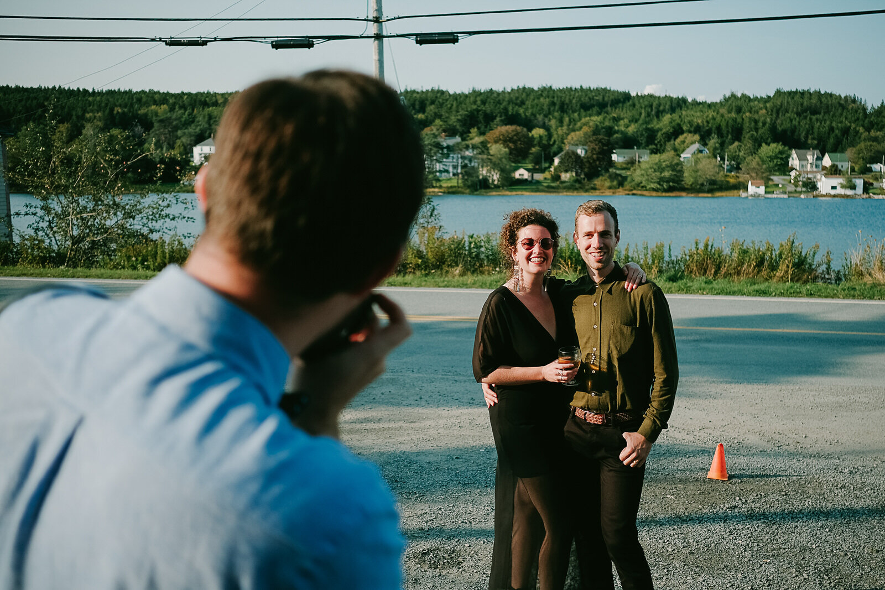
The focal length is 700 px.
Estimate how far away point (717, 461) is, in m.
5.637
